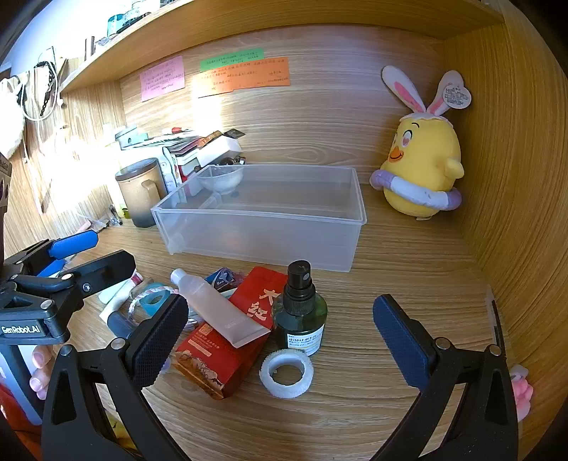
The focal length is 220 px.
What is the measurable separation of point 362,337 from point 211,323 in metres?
0.135

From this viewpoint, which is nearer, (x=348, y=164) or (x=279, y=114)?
(x=279, y=114)

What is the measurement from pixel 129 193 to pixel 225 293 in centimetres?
26.5

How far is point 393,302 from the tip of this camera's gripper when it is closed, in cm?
6.5

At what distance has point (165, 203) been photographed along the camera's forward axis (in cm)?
27.2

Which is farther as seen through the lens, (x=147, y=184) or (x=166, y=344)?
(x=147, y=184)

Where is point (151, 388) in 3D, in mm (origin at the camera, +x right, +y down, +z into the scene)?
(-117, 139, 137)

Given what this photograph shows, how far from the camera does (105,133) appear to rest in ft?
0.962

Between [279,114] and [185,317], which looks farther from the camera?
[279,114]

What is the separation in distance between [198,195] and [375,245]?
0.948 ft

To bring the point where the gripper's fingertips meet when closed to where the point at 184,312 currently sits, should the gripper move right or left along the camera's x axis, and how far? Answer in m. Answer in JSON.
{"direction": "left", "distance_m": 0.049}

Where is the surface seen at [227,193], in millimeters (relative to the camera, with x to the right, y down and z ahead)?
(-100, -79, 399)

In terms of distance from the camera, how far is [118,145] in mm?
327

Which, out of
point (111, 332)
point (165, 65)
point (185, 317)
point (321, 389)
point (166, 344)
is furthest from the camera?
point (165, 65)

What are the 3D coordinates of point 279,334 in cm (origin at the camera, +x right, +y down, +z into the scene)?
(0.0, 7.4, 15.3)

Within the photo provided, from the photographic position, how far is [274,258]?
259 mm

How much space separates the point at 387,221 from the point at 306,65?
326 millimetres

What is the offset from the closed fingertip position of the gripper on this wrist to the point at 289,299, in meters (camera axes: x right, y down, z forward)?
(0.005, 0.005, 0.008)

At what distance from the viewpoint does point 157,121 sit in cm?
44.2

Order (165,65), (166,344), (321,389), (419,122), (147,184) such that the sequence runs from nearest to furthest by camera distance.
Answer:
1. (166,344)
2. (321,389)
3. (419,122)
4. (147,184)
5. (165,65)

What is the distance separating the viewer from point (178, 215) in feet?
0.810

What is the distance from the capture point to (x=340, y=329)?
187 mm

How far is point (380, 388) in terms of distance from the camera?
133mm

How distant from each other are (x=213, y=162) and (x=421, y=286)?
0.414 meters

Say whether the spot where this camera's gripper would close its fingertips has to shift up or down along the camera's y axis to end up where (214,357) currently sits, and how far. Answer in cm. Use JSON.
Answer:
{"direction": "down", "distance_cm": 5.7}

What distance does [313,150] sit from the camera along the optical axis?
0.427m

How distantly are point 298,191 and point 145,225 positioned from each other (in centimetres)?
29.0
